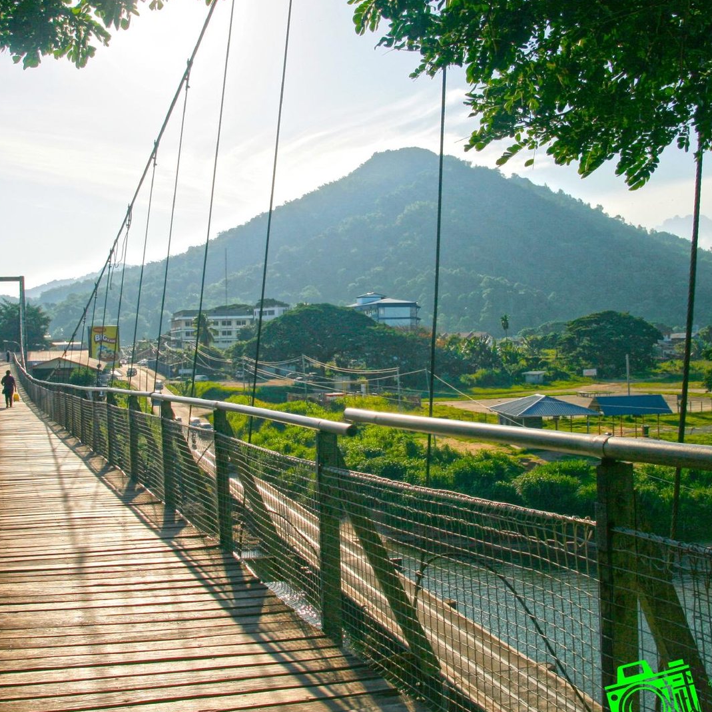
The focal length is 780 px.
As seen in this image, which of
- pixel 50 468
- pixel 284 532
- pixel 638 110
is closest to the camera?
pixel 284 532

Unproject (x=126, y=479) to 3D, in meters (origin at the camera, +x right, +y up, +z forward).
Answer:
(-2.14, -1.15, 7.21)

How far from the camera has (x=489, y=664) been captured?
2.11 m

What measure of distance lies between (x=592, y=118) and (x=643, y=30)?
0.68m

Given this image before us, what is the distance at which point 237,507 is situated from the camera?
4194 mm

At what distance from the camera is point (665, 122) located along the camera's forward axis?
14.9 feet

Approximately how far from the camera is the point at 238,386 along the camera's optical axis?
179ft

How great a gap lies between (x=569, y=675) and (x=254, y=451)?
6.69 feet

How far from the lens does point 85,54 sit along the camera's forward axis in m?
5.21

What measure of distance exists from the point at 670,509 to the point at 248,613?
19993 millimetres

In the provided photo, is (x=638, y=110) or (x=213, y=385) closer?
(x=638, y=110)

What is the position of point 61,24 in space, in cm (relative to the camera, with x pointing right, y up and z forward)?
(-193, 217, 504)

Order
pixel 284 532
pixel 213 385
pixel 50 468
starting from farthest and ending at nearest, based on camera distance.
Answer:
1. pixel 213 385
2. pixel 50 468
3. pixel 284 532

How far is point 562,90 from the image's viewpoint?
446 centimetres

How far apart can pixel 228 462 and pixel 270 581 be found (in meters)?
0.77

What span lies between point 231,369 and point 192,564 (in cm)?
5886

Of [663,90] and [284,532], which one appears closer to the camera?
[284,532]

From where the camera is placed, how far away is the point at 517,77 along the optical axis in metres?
4.63

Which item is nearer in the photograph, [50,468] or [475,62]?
[475,62]

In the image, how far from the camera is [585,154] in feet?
16.5

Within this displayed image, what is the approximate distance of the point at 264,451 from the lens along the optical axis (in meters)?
3.62

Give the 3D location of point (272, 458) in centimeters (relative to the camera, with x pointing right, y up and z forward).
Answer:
(-38, -46, 351)

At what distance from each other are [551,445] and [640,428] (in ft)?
136
